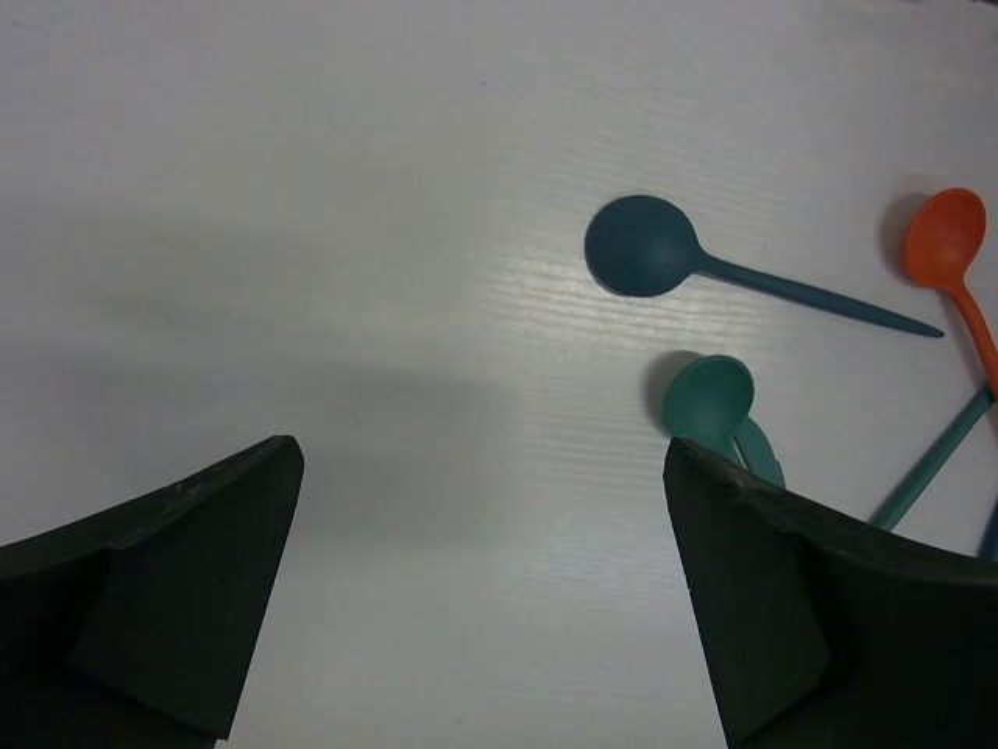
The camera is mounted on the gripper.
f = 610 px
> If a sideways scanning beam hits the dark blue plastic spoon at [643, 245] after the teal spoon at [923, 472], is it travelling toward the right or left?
Left.
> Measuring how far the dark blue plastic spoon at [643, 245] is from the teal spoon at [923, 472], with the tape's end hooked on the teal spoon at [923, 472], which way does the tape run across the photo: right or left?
Left.
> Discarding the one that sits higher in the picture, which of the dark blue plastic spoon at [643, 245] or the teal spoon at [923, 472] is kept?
The teal spoon.
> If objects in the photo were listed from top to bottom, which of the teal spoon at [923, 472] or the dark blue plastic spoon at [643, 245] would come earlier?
The dark blue plastic spoon.
